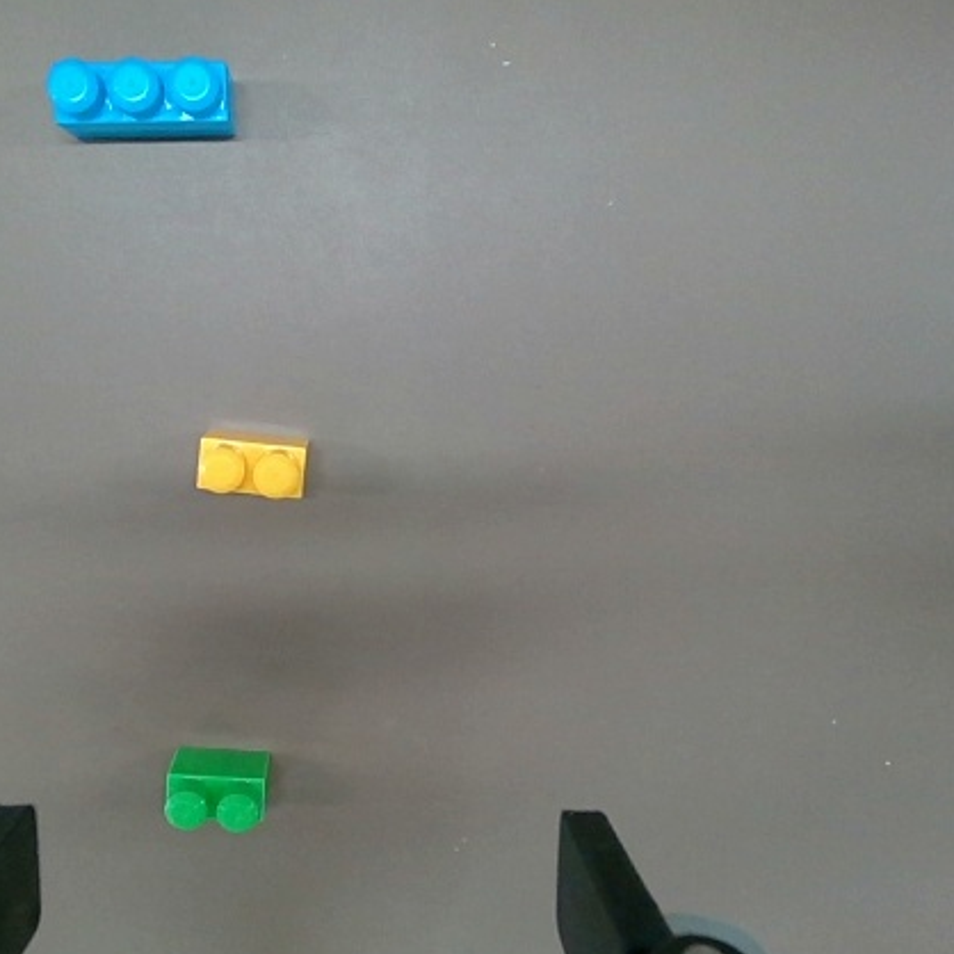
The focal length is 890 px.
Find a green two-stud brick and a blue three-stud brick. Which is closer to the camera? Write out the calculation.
Green two-stud brick: pixel (220, 786), depth: about 56.2 cm
Blue three-stud brick: pixel (140, 96), depth: about 46.8 cm
Comparison: 46.8 < 56.2
Answer: blue three-stud brick
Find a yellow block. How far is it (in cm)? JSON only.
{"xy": [256, 466], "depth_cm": 51.7}
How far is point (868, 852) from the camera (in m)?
0.63
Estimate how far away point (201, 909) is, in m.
0.62
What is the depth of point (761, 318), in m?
0.55
